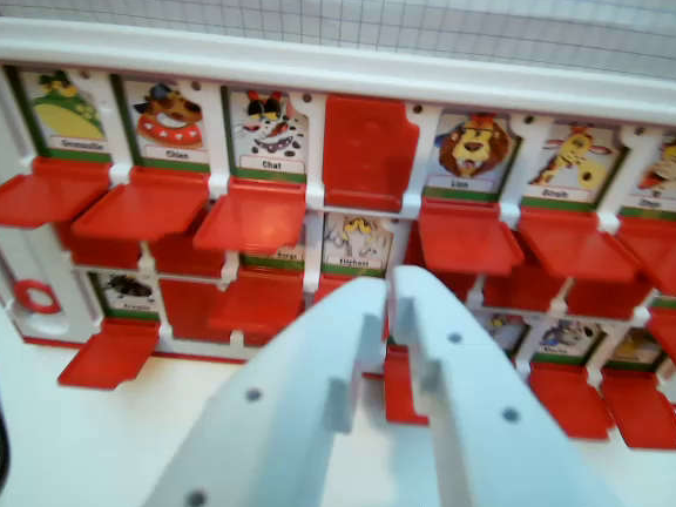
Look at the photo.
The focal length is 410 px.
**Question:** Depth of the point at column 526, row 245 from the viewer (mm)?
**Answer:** In camera coordinates, the point at column 526, row 245 has a depth of 138 millimeters.

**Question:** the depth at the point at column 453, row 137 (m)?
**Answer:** The point at column 453, row 137 is at a depth of 0.122 meters.

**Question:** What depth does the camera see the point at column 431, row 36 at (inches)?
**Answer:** The camera is separated from the point at column 431, row 36 by 4.0 inches.

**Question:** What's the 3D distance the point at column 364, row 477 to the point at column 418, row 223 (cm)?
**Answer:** The straight-line distance between the point at column 364, row 477 and the point at column 418, row 223 is 13.3 centimeters.

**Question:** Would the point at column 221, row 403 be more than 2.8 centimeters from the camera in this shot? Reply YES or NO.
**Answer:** YES.

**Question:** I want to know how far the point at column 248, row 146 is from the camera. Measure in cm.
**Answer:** The range from the camera to the point at column 248, row 146 is 13.0 centimeters.

